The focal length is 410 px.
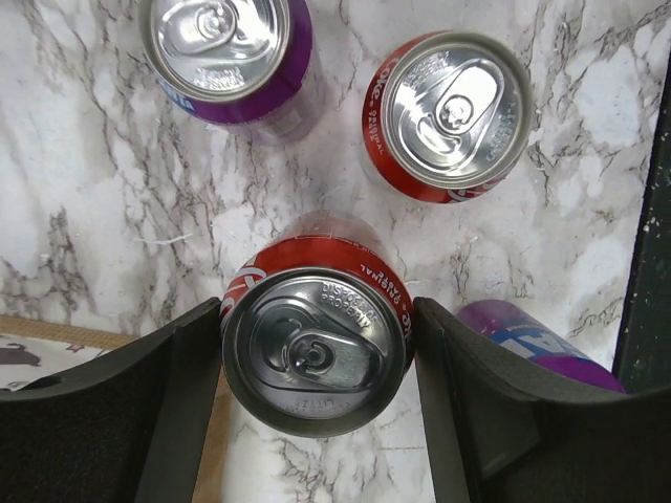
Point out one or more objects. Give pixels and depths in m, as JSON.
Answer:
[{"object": "red cola can", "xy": [315, 346], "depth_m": 0.117}]

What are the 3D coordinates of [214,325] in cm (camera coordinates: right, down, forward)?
(-3.9, 2.1, 12.7)

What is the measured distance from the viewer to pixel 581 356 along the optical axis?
177 mm

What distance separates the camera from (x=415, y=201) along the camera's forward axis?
26.2cm

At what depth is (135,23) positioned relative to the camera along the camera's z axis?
250 millimetres

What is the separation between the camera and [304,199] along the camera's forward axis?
264 mm

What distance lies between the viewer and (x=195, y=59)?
5.72 inches

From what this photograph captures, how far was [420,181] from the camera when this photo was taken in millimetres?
151

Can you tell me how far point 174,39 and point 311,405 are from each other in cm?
13.3

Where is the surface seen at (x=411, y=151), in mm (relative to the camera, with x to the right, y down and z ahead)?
(26, -38, 149)

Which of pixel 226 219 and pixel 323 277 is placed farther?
pixel 226 219

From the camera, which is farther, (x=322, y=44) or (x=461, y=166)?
(x=322, y=44)

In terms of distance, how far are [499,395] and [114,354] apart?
83 mm

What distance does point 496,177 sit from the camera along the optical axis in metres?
0.152

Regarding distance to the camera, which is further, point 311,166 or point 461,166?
point 311,166

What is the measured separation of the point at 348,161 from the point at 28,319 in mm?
245

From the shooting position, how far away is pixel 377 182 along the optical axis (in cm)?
26.1

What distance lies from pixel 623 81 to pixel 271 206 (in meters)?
0.230
